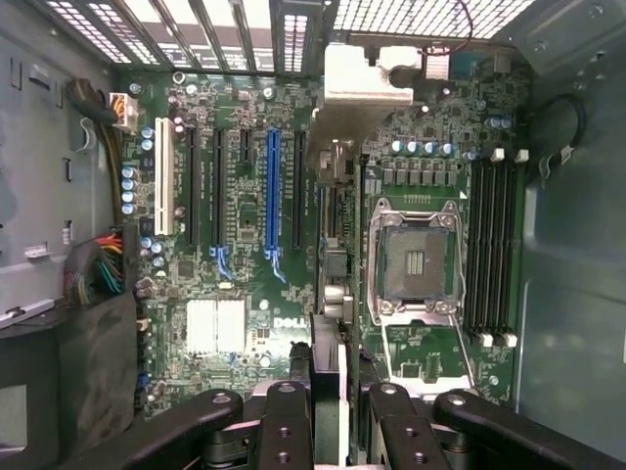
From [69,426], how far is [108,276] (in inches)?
3.87

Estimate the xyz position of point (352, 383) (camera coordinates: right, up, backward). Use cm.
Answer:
(1.3, -4.5, -12.1)

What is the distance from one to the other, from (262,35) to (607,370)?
290mm

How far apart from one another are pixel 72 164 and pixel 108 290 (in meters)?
0.087

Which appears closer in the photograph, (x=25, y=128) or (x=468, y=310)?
(x=25, y=128)

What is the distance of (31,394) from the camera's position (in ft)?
0.583

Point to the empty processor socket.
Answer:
(416, 259)

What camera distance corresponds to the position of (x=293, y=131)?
0.300m

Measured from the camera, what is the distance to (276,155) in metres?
0.295

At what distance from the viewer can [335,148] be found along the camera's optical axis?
0.130 metres

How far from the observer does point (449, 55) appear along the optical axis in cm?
28.8

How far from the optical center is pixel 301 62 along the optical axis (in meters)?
0.268

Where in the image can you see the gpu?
[333,255]

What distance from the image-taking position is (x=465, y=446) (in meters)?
0.094

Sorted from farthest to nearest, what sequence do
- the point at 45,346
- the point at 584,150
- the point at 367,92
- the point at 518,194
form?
the point at 518,194
the point at 584,150
the point at 45,346
the point at 367,92

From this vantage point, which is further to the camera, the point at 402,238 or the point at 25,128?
the point at 402,238

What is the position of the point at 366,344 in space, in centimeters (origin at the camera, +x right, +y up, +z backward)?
(4.4, -8.5, -31.3)

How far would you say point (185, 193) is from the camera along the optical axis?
0.297m

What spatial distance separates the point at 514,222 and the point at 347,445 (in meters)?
0.264
